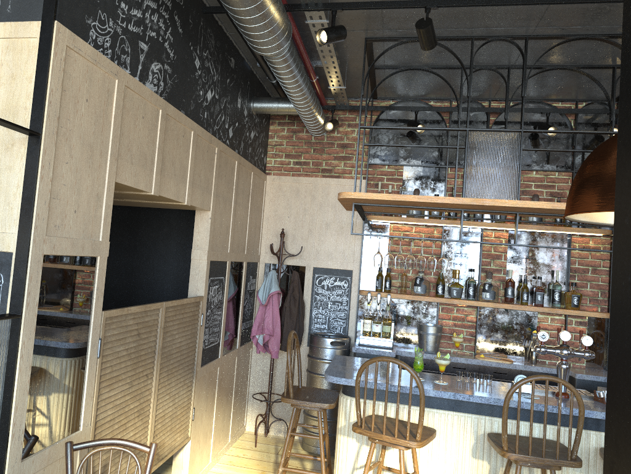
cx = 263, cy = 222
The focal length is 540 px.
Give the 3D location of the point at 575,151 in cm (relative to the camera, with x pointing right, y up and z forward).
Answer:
(232, 53, 405)

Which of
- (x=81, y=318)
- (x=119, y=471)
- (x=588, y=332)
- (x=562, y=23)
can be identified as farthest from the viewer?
(x=588, y=332)

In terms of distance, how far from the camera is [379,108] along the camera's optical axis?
5041mm

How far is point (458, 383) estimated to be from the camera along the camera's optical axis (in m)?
3.60

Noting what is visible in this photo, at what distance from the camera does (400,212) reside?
4230 mm

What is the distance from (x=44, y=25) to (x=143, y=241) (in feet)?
10.5

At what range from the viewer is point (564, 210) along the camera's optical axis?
3294mm

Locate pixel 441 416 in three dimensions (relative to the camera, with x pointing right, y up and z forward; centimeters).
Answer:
(112, -122, 342)

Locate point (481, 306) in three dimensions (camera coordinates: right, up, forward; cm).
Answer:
(191, -73, 476)

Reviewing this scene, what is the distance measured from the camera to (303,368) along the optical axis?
17.2 ft

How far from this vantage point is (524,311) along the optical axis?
4.84m

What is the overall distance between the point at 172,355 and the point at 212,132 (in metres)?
1.56

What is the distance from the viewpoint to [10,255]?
201cm

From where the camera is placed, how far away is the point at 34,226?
1991mm

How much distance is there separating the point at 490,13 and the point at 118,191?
2.51 m

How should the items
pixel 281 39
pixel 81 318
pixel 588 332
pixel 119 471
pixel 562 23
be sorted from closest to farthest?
pixel 119 471
pixel 81 318
pixel 281 39
pixel 562 23
pixel 588 332

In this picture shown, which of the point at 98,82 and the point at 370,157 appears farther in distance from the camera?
the point at 370,157

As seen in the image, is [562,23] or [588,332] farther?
[588,332]

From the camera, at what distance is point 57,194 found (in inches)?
83.8

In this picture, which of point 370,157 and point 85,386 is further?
point 370,157

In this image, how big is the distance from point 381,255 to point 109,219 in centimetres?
198

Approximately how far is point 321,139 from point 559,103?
218cm

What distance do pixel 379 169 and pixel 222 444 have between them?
287cm
